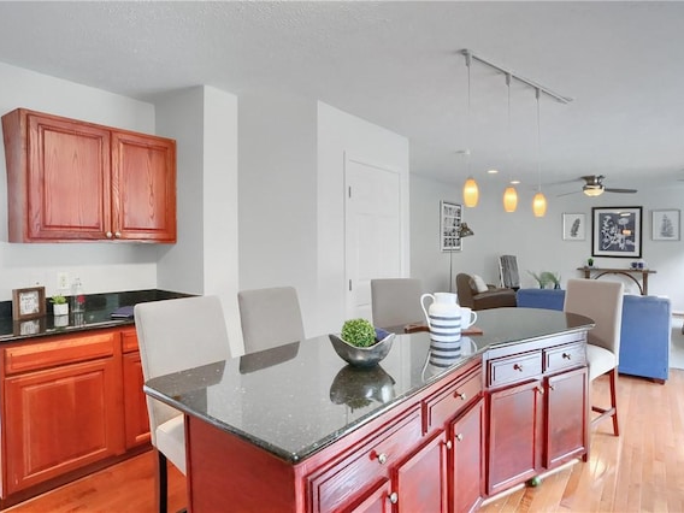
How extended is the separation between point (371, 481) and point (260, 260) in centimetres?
222

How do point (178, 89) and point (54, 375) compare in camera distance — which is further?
point (178, 89)

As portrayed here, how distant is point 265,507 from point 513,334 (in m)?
1.50

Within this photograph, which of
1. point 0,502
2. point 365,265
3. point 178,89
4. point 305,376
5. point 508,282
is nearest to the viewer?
point 305,376

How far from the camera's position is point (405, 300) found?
288 cm

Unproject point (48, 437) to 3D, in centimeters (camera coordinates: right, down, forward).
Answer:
(-151, 94, 224)

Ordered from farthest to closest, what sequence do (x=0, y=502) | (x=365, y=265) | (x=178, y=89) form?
(x=365, y=265)
(x=178, y=89)
(x=0, y=502)

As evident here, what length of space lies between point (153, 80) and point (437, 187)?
516cm

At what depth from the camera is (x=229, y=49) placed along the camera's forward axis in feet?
7.78

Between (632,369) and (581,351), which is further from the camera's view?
(632,369)

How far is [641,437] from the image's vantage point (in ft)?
9.18

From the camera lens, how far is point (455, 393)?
161 cm

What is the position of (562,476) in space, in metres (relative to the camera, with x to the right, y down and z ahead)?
(1.24, 1.24, 2.33)

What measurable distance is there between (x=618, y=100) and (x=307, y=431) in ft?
11.1

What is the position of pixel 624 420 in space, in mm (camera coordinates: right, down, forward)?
(2101, 1222, 3060)

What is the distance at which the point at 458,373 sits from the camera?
64.5 inches

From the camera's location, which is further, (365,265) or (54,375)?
(365,265)

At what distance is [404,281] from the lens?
292cm

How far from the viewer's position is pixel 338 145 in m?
3.35

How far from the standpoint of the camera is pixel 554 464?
2.19 m

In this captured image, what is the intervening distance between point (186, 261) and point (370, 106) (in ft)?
5.94

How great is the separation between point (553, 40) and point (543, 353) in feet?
5.36

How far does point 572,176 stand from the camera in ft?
21.0
